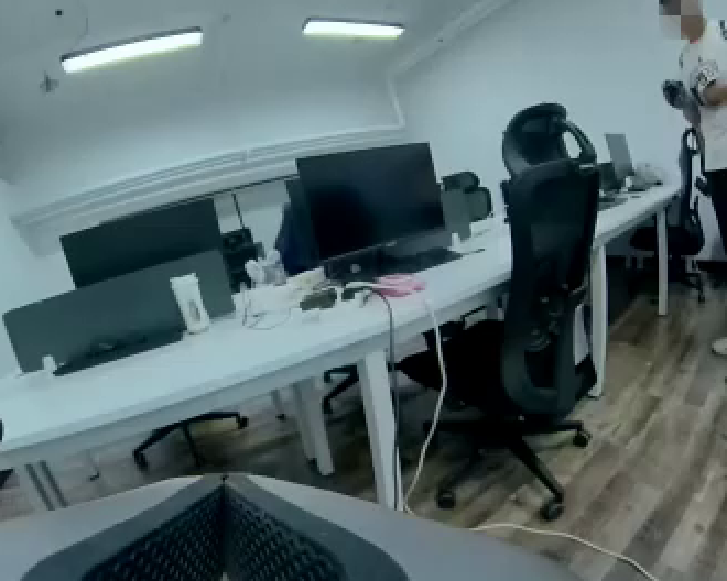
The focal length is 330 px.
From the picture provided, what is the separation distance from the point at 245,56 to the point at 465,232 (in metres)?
3.416

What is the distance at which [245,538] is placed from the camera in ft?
0.264

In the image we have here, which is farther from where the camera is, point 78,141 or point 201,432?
point 78,141

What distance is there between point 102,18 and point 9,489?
11.915ft

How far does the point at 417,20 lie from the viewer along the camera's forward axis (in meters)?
3.808

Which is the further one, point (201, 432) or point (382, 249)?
point (201, 432)

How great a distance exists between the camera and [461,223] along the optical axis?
5.491ft

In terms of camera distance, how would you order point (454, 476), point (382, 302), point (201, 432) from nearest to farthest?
point (382, 302)
point (454, 476)
point (201, 432)

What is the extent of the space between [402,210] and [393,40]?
4.182 metres

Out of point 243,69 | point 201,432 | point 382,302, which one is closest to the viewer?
point 382,302

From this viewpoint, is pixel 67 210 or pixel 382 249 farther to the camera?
pixel 67 210

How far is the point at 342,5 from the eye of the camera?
308.1 centimetres

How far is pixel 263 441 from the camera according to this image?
1.591m

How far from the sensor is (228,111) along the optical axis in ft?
11.082

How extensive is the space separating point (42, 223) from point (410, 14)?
16.098 ft

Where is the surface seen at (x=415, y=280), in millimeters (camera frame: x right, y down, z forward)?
(142, -27, 966)

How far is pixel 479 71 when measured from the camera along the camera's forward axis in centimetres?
366.3

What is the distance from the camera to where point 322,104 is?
399.6cm

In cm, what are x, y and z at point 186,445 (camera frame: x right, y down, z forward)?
(-92.3, 87.3, 154.6)

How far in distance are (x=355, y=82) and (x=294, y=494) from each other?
499.3cm

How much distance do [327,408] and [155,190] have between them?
295.1cm

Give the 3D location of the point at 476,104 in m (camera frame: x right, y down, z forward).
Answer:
(1.394, -2.078, 3.772)

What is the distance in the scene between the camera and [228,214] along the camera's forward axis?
387.6 cm
